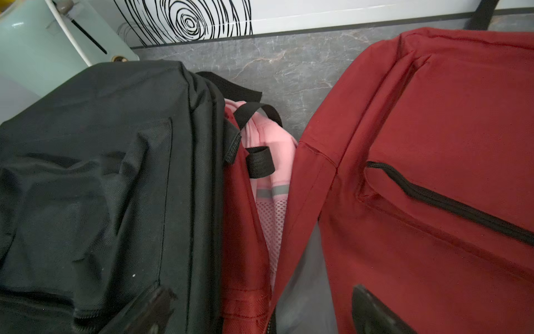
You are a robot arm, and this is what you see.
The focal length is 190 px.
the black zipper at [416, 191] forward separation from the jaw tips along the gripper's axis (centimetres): 9.7
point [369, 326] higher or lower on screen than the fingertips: lower
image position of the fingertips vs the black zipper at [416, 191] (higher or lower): lower
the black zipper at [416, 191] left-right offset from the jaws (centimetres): 15.4 right
